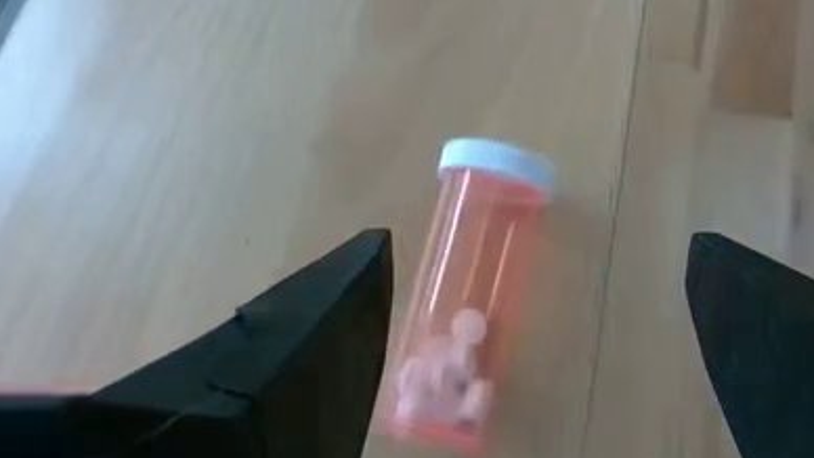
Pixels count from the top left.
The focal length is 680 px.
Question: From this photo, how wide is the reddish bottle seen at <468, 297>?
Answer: 25 millimetres

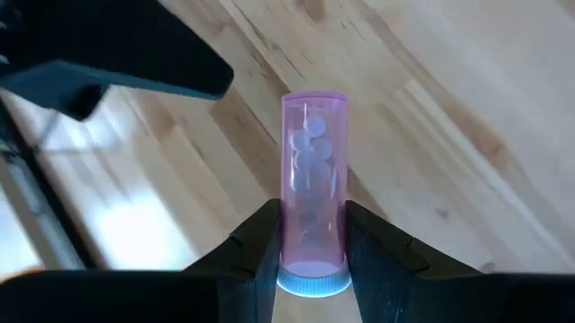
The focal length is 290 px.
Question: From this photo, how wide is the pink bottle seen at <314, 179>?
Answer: 22 millimetres

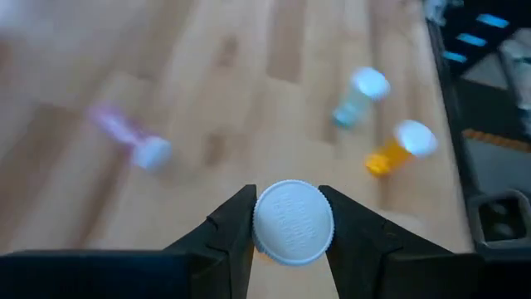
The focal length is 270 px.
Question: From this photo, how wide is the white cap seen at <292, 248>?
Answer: 25 millimetres

